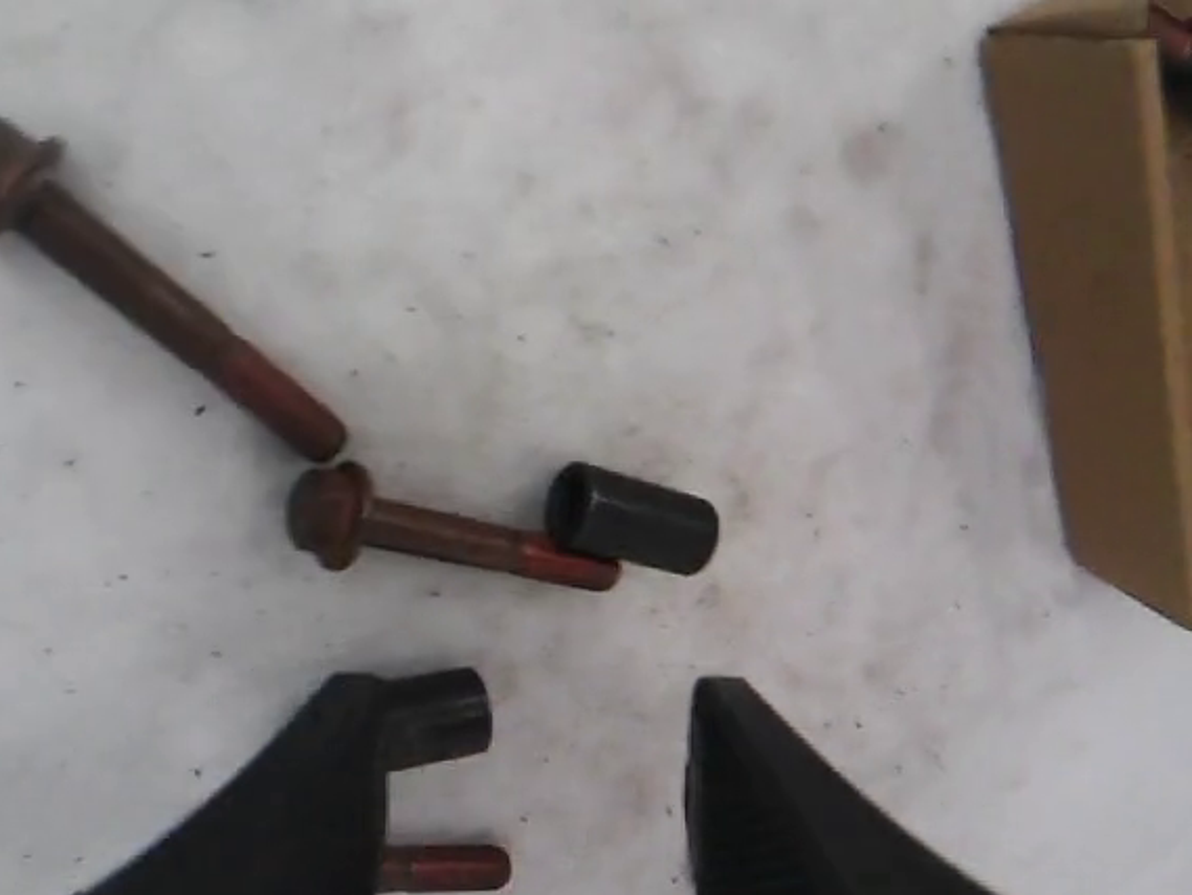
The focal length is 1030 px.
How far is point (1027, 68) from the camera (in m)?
0.22
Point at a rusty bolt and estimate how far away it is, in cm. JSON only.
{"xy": [440, 531], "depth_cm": 19.9}
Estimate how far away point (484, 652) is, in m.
0.22
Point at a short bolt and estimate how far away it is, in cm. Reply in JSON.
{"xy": [443, 864], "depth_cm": 22.8}
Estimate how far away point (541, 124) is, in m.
0.19
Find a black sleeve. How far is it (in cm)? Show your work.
Position in the image: (631, 518)
Edges: (548, 499), (714, 549)
Span in pixels = √((714 − 548)² + (549 − 499)²) = 173 px
True span ≈ 3.7 cm
Distance = focal length × true span / span in pixels = 1030 × 3.7 / 173 = 22.0 cm
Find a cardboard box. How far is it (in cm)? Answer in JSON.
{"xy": [1109, 315], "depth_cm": 23.2}
